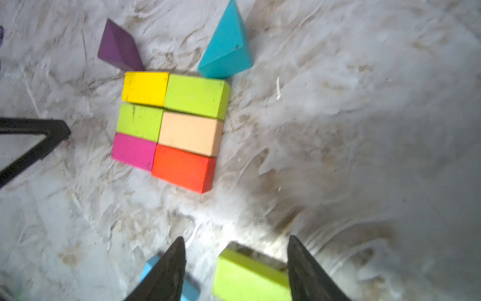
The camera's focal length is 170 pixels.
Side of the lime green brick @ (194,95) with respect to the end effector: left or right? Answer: left
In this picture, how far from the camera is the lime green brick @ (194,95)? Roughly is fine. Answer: approximately 6 in
